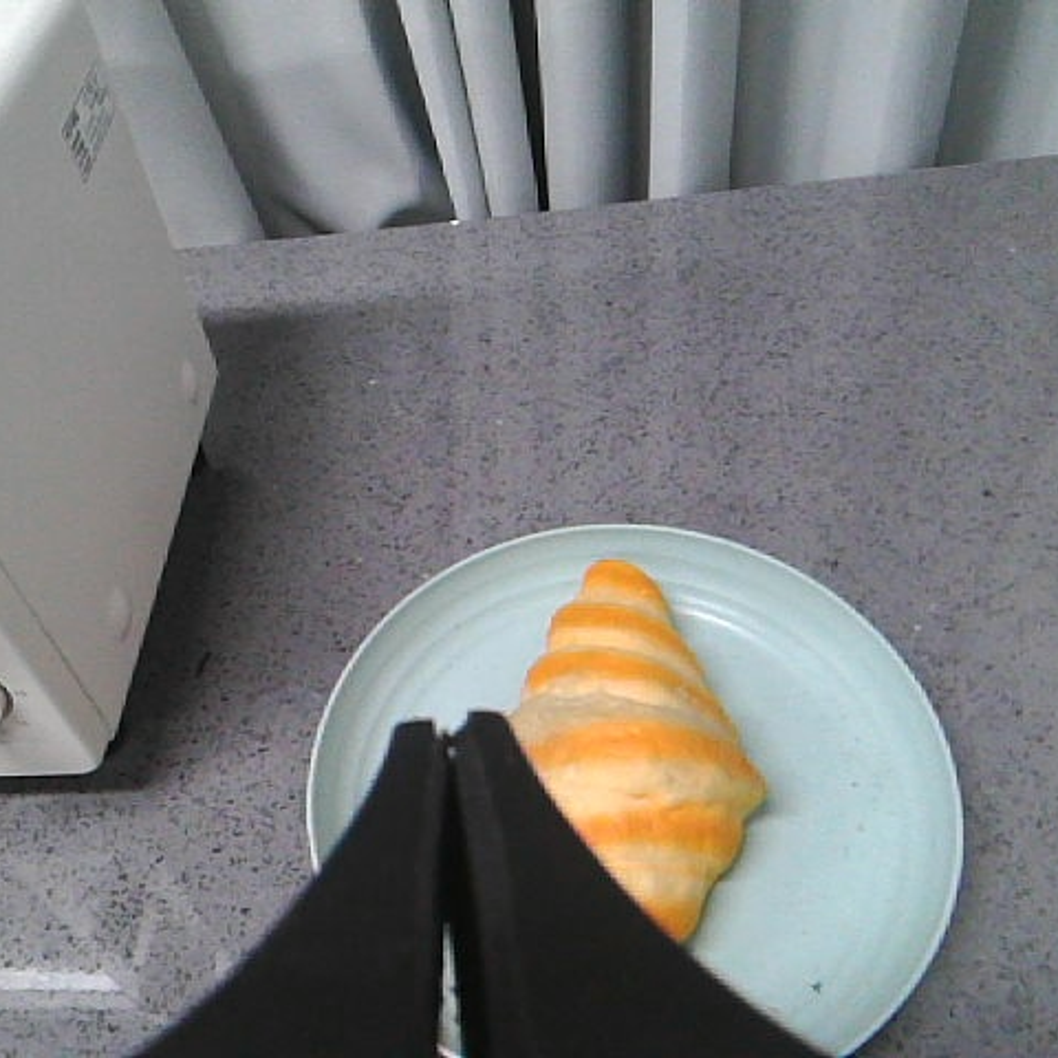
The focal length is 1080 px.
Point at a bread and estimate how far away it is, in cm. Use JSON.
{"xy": [622, 728], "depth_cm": 31.8}
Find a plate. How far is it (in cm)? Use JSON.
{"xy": [825, 924], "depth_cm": 32.1}
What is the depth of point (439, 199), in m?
0.640
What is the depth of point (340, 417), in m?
0.509
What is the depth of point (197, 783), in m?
0.384
